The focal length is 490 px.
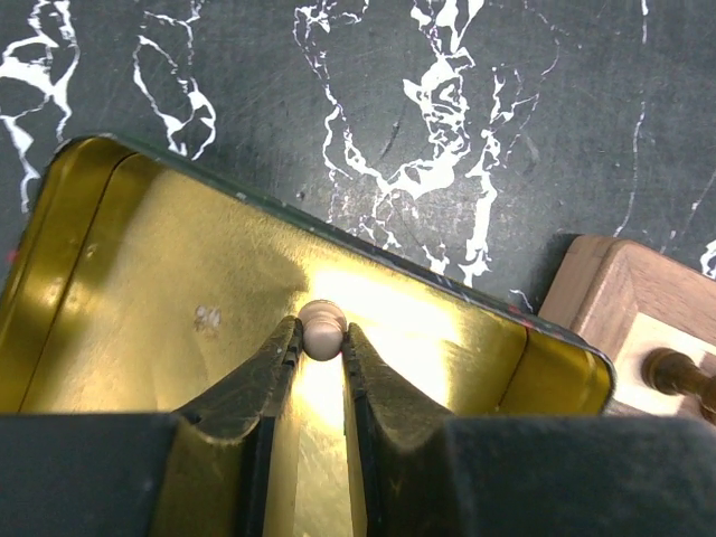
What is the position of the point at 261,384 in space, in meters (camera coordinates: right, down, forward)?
(-0.018, 0.022, 0.091)

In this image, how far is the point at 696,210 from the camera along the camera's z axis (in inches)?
8.19

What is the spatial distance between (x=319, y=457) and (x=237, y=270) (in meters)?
0.08

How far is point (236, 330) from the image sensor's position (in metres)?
0.18

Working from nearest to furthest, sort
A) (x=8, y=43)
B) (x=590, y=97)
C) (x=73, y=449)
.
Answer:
(x=73, y=449) < (x=8, y=43) < (x=590, y=97)

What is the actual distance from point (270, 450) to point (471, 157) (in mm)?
151

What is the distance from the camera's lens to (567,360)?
0.17m

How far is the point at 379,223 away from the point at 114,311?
3.99 inches

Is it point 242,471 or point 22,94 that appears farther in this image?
point 22,94

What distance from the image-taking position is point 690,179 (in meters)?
0.21

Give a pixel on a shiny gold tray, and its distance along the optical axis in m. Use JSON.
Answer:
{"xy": [43, 269], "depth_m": 0.133}

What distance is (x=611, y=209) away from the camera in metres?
0.20

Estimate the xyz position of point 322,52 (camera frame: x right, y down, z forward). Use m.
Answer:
(-0.013, -0.077, 0.172)

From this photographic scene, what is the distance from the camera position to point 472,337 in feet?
0.63

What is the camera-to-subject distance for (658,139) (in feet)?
0.66

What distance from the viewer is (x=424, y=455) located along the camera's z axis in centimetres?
4.0

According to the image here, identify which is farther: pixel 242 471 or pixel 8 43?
pixel 8 43

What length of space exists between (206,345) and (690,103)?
0.699 ft
